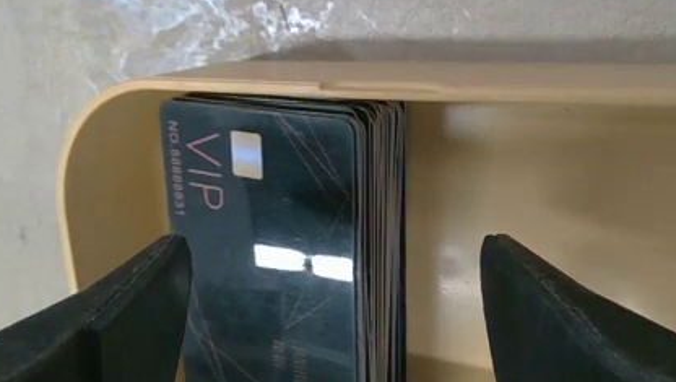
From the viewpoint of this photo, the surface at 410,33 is 0.17 meters away.
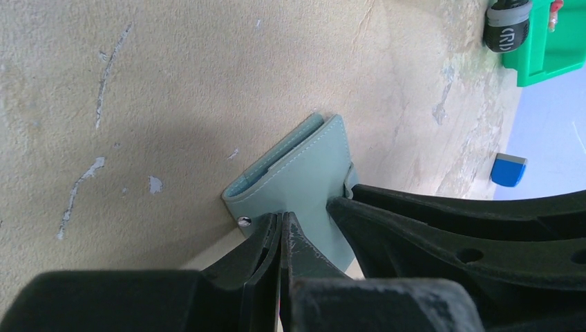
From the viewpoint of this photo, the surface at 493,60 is 0.37 meters away.
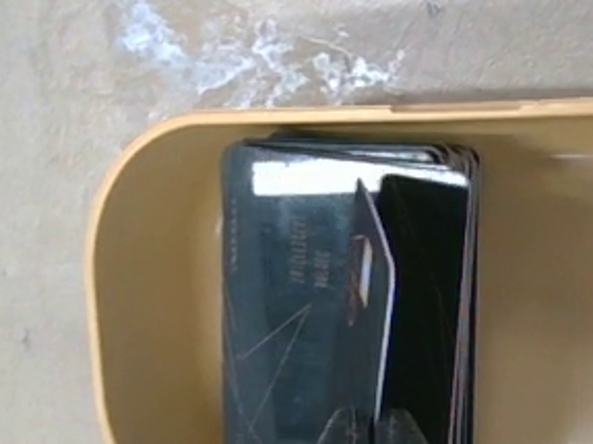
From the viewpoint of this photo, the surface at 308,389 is 0.19 meters away.
